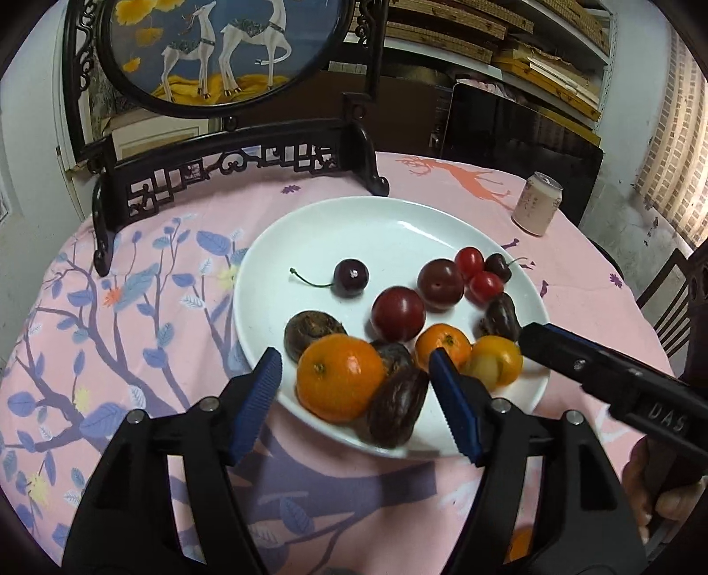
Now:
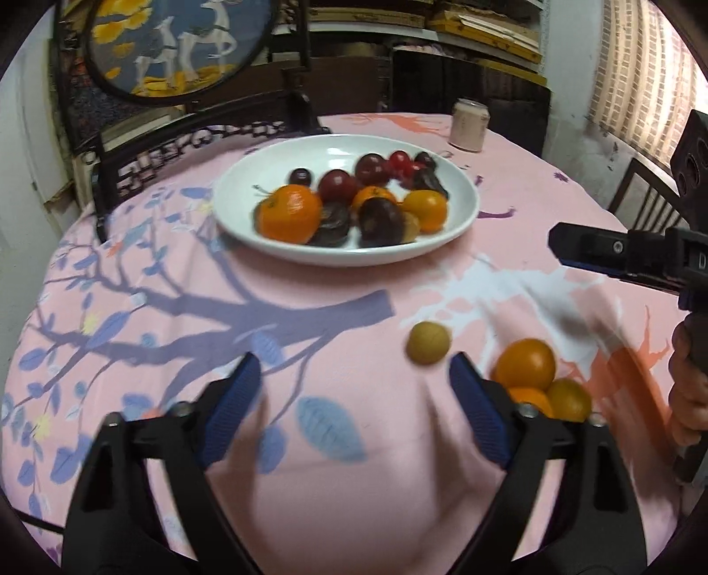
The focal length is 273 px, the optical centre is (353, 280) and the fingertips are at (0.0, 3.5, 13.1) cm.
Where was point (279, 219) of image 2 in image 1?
[330, 397]
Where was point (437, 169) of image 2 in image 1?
[510, 280]
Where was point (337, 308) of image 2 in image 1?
[378, 481]
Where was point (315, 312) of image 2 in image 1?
[352, 483]
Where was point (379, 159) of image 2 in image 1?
[451, 270]
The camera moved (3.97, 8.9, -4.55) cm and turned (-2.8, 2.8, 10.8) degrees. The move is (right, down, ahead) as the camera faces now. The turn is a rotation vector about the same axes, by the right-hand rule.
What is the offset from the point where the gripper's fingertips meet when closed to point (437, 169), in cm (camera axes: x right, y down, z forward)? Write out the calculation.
Match in image 1: (510, 280)
Lens distortion: too large to triangulate
Depth by eye ≈ 29.1 cm
Right of the camera ≈ 9.9 cm
Down from the camera ≈ -13.1 cm
From the fingertips = (right, down, depth) - fingertips = (9.9, -13.1, 29.1) - (0.0, 3.5, 13.1) = (9.9, -16.6, 16.0) cm
Between the fingers? no
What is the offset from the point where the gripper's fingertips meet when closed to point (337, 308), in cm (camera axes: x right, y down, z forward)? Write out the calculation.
Match in image 1: (378, 481)
Lens distortion: too large to triangulate
Depth by eye ≈ 17.9 cm
Right of the camera = (x - centre x) × depth / focal length = (337 - 353) × 17.9 / 273 = -1.0 cm
Down from the camera = (y - centre y) × depth / focal length = (308 - 280) × 17.9 / 273 = 1.8 cm
From the fingertips = (right, down, depth) - fingertips = (-1.0, 1.8, 17.9) - (0.0, 3.5, 13.1) = (-1.0, -1.7, 4.8) cm
Between the fingers? no
